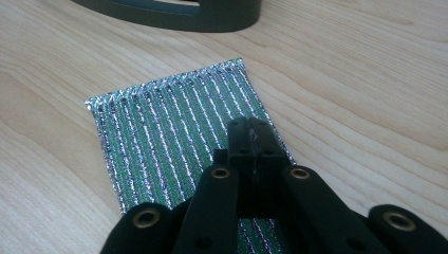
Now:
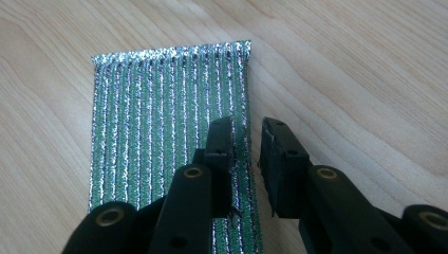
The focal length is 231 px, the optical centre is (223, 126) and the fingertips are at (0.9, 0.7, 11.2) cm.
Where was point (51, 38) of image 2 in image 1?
[46, 81]
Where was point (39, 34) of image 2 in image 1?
[32, 79]
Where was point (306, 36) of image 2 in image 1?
[298, 57]
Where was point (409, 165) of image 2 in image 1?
[419, 146]
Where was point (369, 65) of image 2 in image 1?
[353, 73]
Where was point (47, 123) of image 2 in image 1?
[44, 167]
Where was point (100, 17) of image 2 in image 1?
[102, 58]
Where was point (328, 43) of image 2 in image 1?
[316, 61]
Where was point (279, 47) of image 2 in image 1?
[278, 67]
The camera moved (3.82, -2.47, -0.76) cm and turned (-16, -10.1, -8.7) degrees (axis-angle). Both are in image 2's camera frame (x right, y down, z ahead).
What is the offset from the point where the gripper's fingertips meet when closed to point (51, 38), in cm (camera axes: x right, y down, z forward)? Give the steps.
Match in image 1: (46, 81)
Lens distortion: small
Without the rotation = (46, 81) rotated by (16, 10.1, 8.7) degrees = (102, -7)
Parallax in x = 102 - 51 = 51 px
Pixels from centre = 102 - 223 = -121 px
Depth = (focal length * move right - pixels from centre * move ahead) / parallax = (231 * 3.82 - (-121) * (-0.76)) / 51 = (882.42 - 91.96) / 51 = 790.46 / 51 = 15.5 cm
Right of the camera ≈ -11.7 cm
Down from the camera ≈ -6.0 cm
From the fingertips = (right, down, depth) - fingertips = (-11.7, -6.0, 15.5) - (0.9, 0.7, 11.2) = (-12.6, -6.7, 4.3) cm
Between the fingers? no
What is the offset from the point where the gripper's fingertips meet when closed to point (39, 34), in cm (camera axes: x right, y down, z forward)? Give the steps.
Match in image 1: (32, 79)
Lens distortion: small
Without the rotation = (32, 79) rotated by (16, 10.1, 8.7) degrees = (89, -10)
Parallax in x = 89 - 39 = 50 px
Pixels from centre = 89 - 223 = -134 px
Depth = (focal length * move right - pixels from centre * move ahead) / parallax = (231 * 3.82 - (-134) * (-0.76)) / 50 = (882.42 - 101.84) / 50 = 780.58 / 50 = 15.6 cm
Right of the camera ≈ -12.6 cm
Down from the camera ≈ -6.3 cm
From the fingertips = (right, down, depth) - fingertips = (-12.6, -6.3, 15.6) - (0.9, 0.7, 11.2) = (-13.5, -7.0, 4.4) cm
Between the fingers? no
